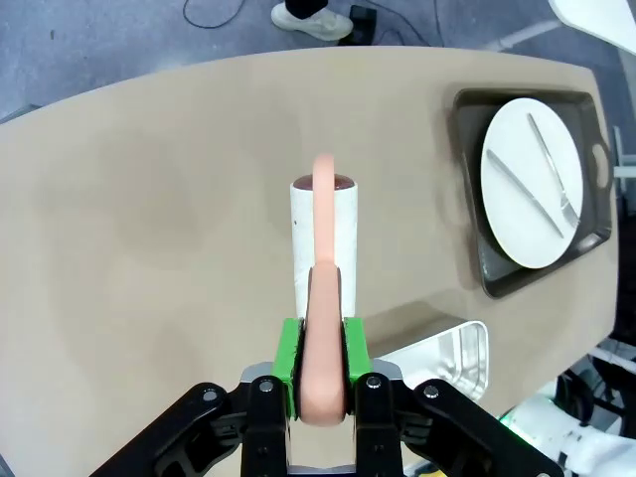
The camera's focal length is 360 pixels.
the spot at pixel x=219, y=301 depth from viewpoint:
15 inches
3D distance between the spot at pixel x=373, y=435 and the spot at pixel x=471, y=433:
1 inch
the spot at pixel x=129, y=18 distance from lens:
40 inches
the spot at pixel x=373, y=435 depth value:
3 inches
the spot at pixel x=372, y=316 depth (from camera):
17 inches
